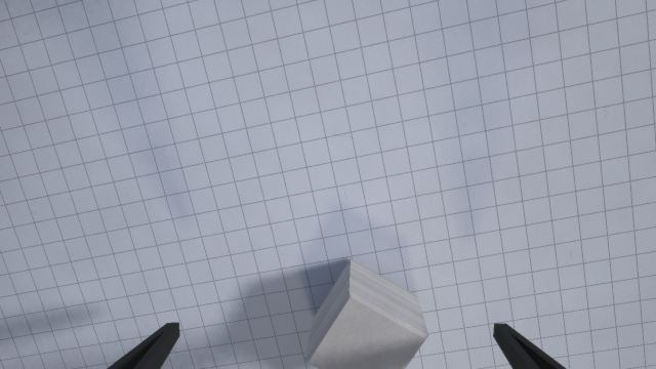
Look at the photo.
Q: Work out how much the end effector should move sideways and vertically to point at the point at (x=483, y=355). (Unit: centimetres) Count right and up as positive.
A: [5.7, -2.6]
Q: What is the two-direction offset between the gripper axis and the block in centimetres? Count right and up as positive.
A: [1.0, 0.1]
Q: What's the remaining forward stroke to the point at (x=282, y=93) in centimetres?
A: 3.0
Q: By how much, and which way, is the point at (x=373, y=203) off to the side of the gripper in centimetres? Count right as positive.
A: 1.4
